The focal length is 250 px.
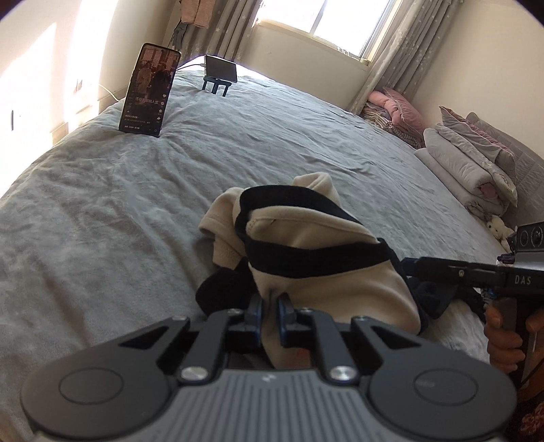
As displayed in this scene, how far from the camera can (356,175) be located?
58.4 cm

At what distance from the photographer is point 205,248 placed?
233 millimetres

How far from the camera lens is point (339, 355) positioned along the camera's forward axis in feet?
0.220

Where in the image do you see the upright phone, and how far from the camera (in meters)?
(149, 90), 0.338 meters

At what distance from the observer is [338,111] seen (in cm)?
135.6

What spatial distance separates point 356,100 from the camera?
226.3 centimetres

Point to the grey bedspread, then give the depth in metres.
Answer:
(119, 211), 0.208 metres

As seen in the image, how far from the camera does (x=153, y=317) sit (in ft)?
0.525

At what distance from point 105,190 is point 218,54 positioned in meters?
2.350

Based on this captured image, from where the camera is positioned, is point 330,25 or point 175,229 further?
point 330,25

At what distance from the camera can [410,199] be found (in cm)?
64.9

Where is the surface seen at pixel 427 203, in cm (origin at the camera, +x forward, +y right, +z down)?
(70.0, 51.4, -11.6)

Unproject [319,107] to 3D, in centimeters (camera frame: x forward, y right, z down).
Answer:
(119.5, 27.2, -69.7)

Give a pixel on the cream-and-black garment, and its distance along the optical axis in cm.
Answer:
(316, 258), 16.0 cm

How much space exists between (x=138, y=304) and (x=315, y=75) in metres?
2.728

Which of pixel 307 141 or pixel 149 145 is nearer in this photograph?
pixel 149 145

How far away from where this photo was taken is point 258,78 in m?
1.230

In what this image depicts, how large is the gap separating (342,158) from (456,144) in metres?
1.130

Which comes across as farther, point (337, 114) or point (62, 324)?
point (337, 114)

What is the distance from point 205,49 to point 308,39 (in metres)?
1.011
